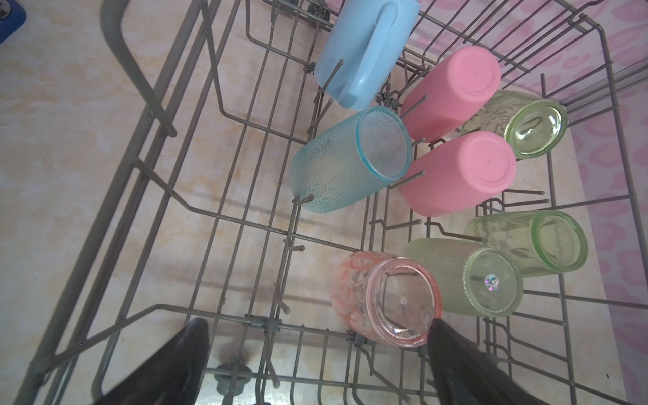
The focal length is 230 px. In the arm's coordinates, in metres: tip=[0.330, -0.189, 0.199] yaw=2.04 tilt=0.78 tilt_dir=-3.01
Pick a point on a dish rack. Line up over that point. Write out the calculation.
Dish rack: at (50, 369)
Spot straight below the gripper: (262, 291)
Offset right in the image ≈ -0.100 m
Offset up in the image ≈ -0.012 m
Image right, in the arm's axes = (cos(yaw), sin(yaw)) = (cos(2.04), sin(2.04)) = (-0.452, 0.892)
Image up, in the arm's axes = (-sin(yaw), cos(yaw)) = (-0.892, -0.452)
Move = offset right × image right + offset up × image up = -0.100 × (-0.452, 0.892) + (-0.012) × (-0.892, -0.452) = (0.056, -0.084) m
Target = tip + move = (0.330, -0.189) + (0.056, -0.084) = (0.386, -0.273) m
Distance to move = √(0.056² + (-0.084)²) = 0.101 m
Lined up before moving (within 0.02 m)? 0.101 ≥ 0.02, so no
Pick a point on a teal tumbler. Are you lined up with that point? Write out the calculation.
Teal tumbler: at (358, 156)
Spot straight below the gripper: (262, 291)
Offset right in the image ≈ 0.048 m
Offset up in the image ≈ 0.099 m
Image right, in the arm's axes = (cos(yaw), sin(yaw)) = (cos(2.04), sin(2.04)) = (-0.452, 0.892)
Image up, in the arm's axes = (-sin(yaw), cos(yaw)) = (-0.892, -0.452)
Move = offset right × image right + offset up × image up = 0.048 × (-0.452, 0.892) + 0.099 × (-0.892, -0.452) = (-0.110, -0.002) m
Target = tip + move = (0.330, -0.189) + (-0.110, -0.002) = (0.220, -0.191) m
Distance to move = √((-0.110)² + (-0.002)²) = 0.110 m
Lined up (within 0.02 m)? 0.110 ≥ 0.02, so no
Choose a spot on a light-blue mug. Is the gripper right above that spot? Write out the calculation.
Light-blue mug: at (374, 24)
Spot straight below the gripper: (262, 291)
Offset right in the image ≈ 0.073 m
Offset up in the image ≈ 0.228 m
Image right, in the arm's axes = (cos(yaw), sin(yaw)) = (cos(2.04), sin(2.04)) = (-0.452, 0.892)
Image up, in the arm's axes = (-sin(yaw), cos(yaw)) = (-0.892, -0.452)
Move = offset right × image right + offset up × image up = 0.073 × (-0.452, 0.892) + 0.228 × (-0.892, -0.452) = (-0.236, -0.038) m
Target = tip + move = (0.330, -0.189) + (-0.236, -0.038) = (0.094, -0.227) m
Distance to move = √((-0.236)² + (-0.038)²) = 0.239 m
Lined up (within 0.02 m)? 0.239 ≥ 0.02, so no
